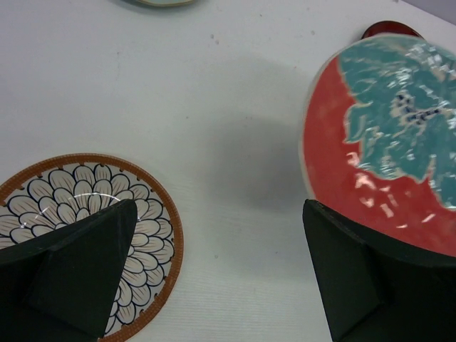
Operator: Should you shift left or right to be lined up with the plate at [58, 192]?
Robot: Left.
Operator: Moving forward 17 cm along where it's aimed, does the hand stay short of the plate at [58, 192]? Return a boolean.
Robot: False
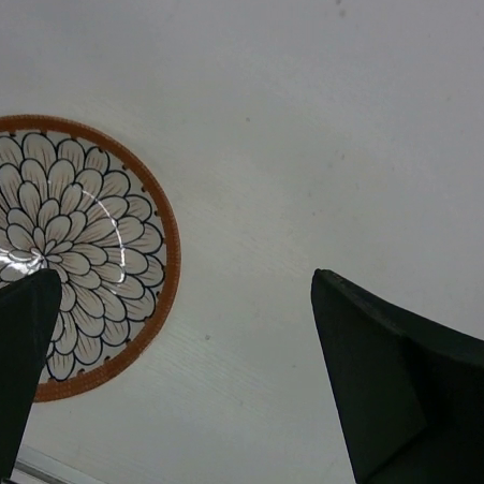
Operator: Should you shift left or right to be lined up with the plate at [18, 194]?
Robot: Left.
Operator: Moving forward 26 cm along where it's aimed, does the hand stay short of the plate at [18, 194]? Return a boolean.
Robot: False
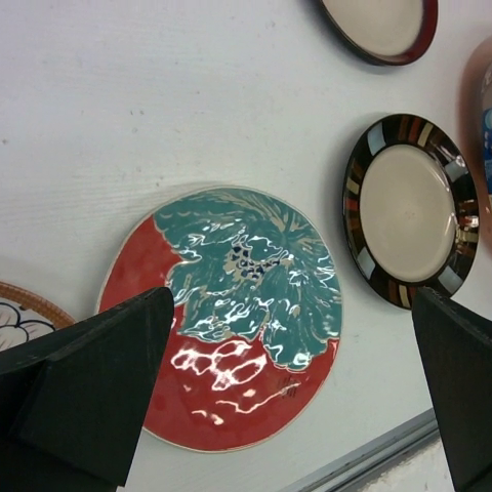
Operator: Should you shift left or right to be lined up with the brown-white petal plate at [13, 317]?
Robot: Left.
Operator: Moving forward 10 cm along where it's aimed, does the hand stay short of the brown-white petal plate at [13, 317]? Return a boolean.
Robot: False
